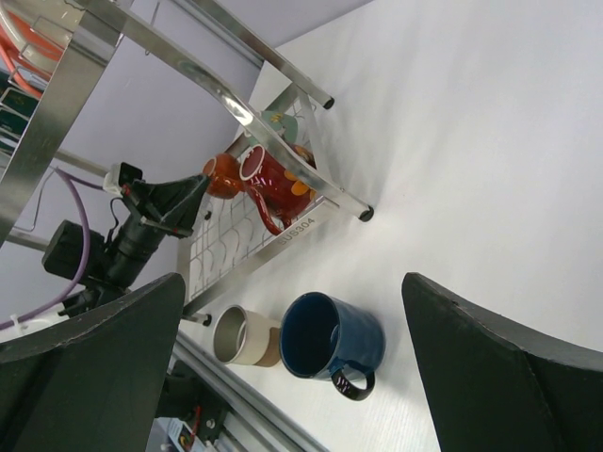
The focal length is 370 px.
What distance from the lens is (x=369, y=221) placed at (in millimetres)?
495

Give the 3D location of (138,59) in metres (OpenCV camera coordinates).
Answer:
(-0.362, -0.375, 0.809)

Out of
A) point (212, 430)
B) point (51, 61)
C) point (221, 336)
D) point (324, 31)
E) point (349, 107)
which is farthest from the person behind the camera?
point (324, 31)

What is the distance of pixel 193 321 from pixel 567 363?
0.679 metres

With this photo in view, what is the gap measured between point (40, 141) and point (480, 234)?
17.68 inches

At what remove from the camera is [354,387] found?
34.0 cm

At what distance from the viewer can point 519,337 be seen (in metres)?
0.083

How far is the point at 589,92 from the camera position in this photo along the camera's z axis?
35.1 cm

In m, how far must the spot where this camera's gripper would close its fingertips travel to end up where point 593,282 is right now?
0.284

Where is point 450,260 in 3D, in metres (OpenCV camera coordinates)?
(0.160, 0.033, 0.393)

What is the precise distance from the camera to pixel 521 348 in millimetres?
75

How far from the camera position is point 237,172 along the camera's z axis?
0.653 meters

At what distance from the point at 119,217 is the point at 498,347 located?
33.48 inches

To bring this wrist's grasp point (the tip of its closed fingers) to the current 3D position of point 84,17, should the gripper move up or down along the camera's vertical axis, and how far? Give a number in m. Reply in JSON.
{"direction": "up", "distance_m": 0.197}

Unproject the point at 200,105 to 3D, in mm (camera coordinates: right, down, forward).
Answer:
(-250, -304, 908)

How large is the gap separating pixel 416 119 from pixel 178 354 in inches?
24.03

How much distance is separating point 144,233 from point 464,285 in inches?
15.99

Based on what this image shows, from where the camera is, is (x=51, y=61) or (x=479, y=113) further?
(x=479, y=113)

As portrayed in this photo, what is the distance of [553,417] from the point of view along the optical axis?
63mm

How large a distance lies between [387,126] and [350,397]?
14.60 inches

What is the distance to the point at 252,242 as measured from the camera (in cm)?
66.6

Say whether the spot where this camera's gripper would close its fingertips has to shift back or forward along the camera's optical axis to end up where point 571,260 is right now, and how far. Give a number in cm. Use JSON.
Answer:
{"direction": "forward", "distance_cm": 16.4}

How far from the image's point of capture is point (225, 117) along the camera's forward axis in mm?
952

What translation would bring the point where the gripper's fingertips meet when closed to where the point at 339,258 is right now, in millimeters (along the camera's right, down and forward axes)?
(56, 20, 362)

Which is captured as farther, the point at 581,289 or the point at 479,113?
the point at 479,113

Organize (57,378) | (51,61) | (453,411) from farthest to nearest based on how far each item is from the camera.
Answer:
(51,61) → (453,411) → (57,378)

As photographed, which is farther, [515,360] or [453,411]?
[453,411]
